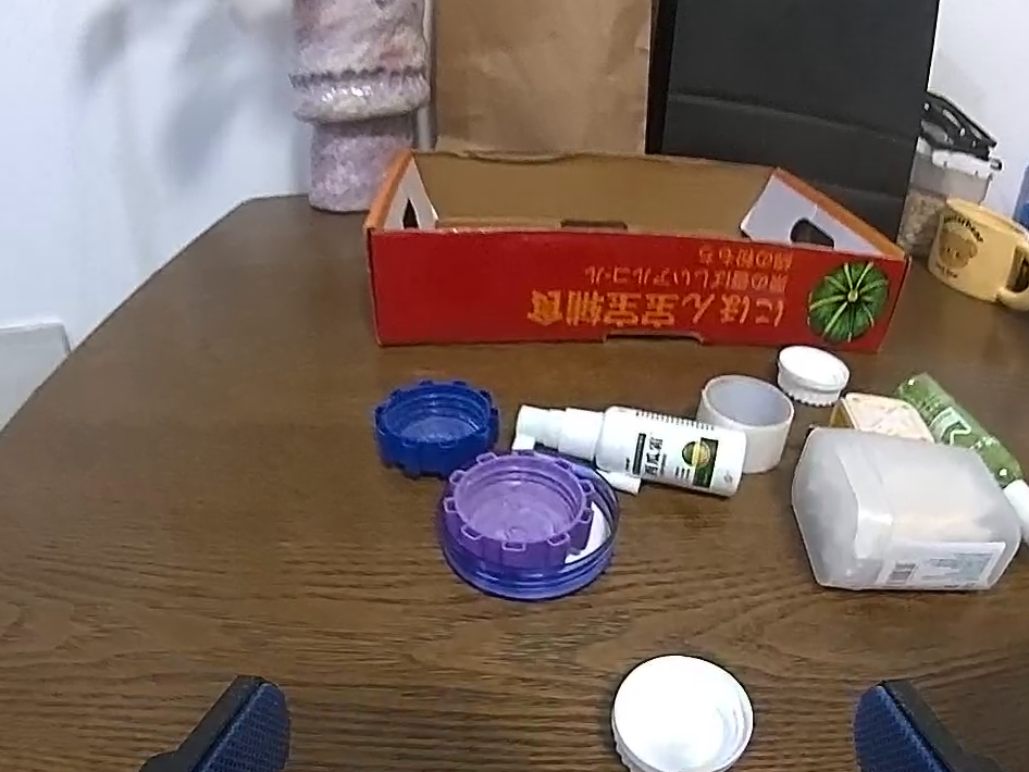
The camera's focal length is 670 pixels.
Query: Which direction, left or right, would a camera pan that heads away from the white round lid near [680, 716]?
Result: left
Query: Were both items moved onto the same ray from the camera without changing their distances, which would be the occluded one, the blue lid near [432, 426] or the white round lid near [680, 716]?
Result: the blue lid
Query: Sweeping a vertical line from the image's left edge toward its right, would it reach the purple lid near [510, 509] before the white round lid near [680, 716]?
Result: yes
